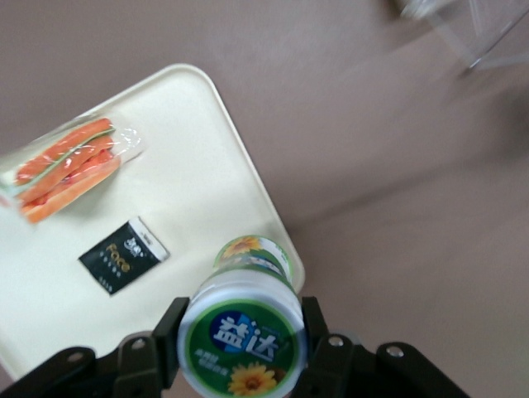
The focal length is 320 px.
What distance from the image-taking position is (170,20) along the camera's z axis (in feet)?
0.979

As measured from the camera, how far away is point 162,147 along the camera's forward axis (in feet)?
1.059

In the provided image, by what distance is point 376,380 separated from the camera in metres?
0.094

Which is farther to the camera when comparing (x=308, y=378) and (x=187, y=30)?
(x=187, y=30)

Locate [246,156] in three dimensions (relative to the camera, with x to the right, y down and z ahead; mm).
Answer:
(-21, -43, 319)

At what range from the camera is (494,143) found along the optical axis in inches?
12.36

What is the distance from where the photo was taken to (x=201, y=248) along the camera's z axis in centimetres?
34.5

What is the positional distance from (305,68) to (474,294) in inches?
12.05

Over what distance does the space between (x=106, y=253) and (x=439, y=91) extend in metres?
0.368

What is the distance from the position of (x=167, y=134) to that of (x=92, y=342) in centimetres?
26.6

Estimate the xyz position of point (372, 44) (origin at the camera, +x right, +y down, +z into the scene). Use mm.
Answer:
(98, -145, 297)

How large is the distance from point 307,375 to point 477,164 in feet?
1.057

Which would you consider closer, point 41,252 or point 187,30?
point 187,30

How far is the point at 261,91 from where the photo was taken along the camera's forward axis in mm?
311

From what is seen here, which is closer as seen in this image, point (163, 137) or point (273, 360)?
point (273, 360)

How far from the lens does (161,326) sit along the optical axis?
119 millimetres

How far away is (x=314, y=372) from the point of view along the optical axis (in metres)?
0.084
